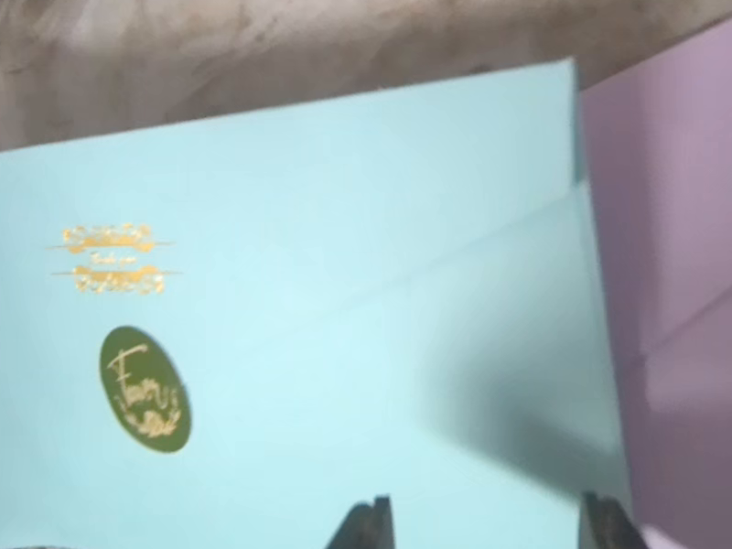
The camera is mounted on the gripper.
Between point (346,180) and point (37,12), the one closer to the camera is point (346,180).
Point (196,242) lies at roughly 0.129m from the camera.
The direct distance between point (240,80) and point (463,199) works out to 0.083m.
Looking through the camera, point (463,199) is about 0.093m away.
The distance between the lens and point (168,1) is 0.164m.
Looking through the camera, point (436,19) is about 0.112m away.
